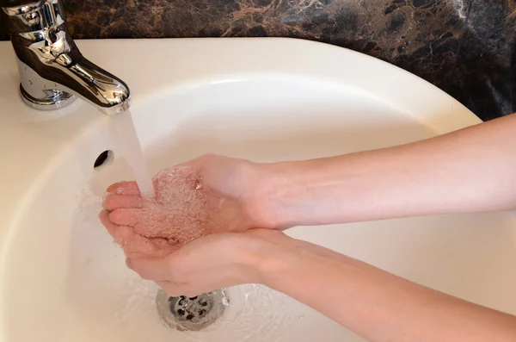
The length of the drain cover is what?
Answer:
6.3 centimeters
